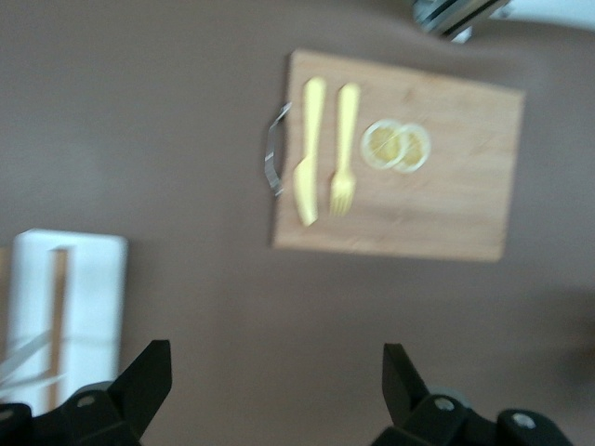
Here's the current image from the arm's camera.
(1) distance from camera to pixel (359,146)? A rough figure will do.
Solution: The depth is 47 cm.
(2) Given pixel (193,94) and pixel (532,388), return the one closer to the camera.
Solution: The closer one is pixel (193,94).
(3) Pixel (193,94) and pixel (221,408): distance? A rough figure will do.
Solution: It comes to 39 cm.
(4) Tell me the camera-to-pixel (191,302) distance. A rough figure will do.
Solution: Depth: 44 cm.
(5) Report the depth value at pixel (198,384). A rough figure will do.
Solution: Somewhere near 45 cm.
